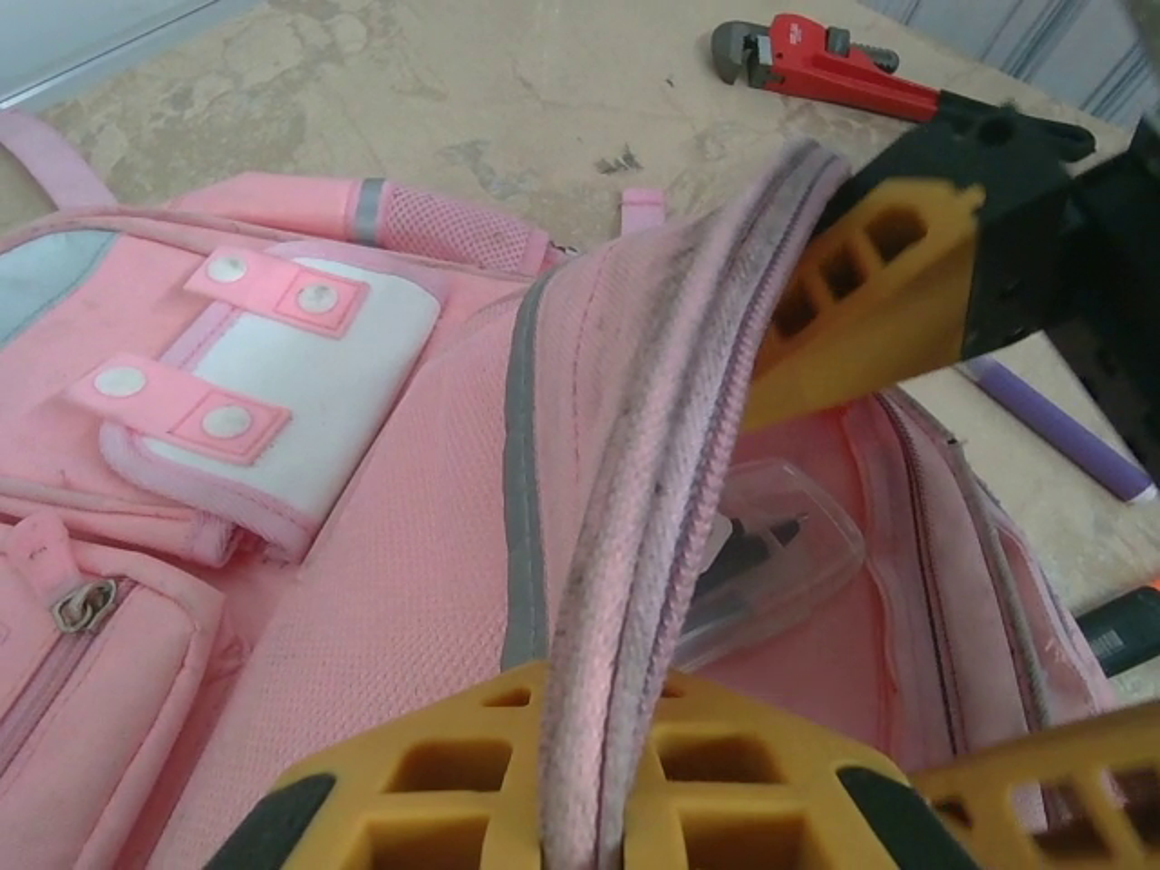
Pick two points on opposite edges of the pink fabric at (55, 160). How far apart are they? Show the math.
Actual size ≈ 2.6 cm
Endpoints: (35, 179), (70, 147)
Size in the image = sqrt((70 - 35)^2 + (179 - 147)^2) = 47 px
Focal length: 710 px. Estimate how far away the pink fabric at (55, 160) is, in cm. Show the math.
Distance = focal length * actual size / size in the image = 710 * 2.6 / 47 = 39.3 cm
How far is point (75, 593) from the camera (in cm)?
20.8
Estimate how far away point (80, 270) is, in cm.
25.9
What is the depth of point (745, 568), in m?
0.19
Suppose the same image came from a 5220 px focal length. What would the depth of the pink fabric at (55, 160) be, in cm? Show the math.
Distance = focal length * actual size / size in the image = 5220 * 2.6 / 47 = 288.8 cm
